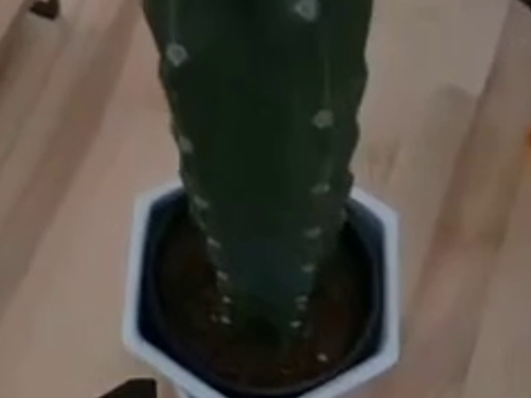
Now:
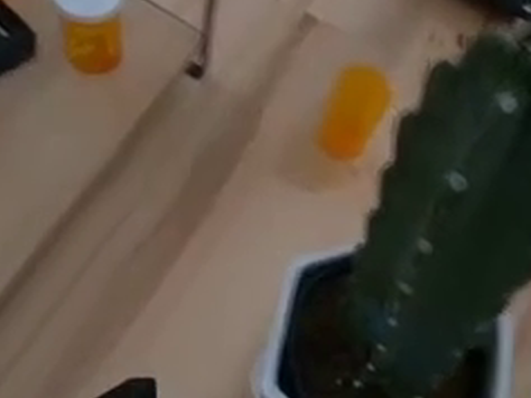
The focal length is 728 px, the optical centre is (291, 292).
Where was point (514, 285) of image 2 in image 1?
[323, 172]
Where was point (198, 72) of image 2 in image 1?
[48, 10]
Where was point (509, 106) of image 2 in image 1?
out of view
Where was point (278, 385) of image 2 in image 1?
[143, 337]
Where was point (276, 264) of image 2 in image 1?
hidden
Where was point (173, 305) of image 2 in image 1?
[57, 267]
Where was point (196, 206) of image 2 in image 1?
[67, 158]
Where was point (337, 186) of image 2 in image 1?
hidden
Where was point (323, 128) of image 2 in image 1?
hidden
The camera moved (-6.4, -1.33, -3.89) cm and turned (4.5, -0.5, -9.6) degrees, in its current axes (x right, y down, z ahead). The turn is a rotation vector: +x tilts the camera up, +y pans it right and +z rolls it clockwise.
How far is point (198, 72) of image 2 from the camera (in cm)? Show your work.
Same point in image 1: (48, 10)
Lens distortion: small
With the camera's turn undone = (48, 10) rotated by (-4.5, 0.5, 9.6) degrees = (106, 40)
Parallax in x = 106 − 198 = -92 px
Pixels from centre = 106 − 291 = -185 px
Depth = (focal length × move right − pixels from centre × move ahead) ÷ parallax = (728 × (-6.4) − (-185) × (-3.89)) ÷ (-92) = (-4659.2 − 719.65) ÷ (-92) = -5378.85 ÷ (-92) = 58.5 cm
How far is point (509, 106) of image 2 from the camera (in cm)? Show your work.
Same point in image 1: out of view, so can't triangulate
Estimated depth ≈ 19.5 cm
